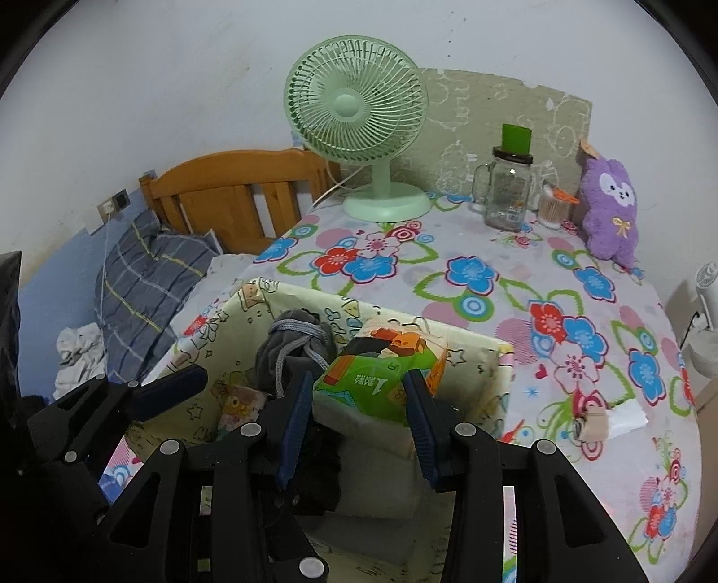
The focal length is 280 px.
Question: Is it the case that the mint-green desk fan seen at (356, 112) is closer to the camera than the surface at (272, 305)? Reply YES or NO.
Answer: NO

Question: depth from camera for the surface at (331, 525)
In mm, please. Just the number.
Answer: 148

Question: Say the depth of the surface at (240, 242). In mm, please. Just the number.
Answer: 884

Question: What's farther from the viewpoint: the surface at (558, 227) or the surface at (242, 110)?
Answer: surface at (242, 110)

Question: how far is it the surface at (307, 143) to the surface at (359, 272)
In mm, please. Just the number.
Answer: 235

Question: How far from the camera would you say the surface at (307, 143) is in mm? Just the number.
Answer: 387

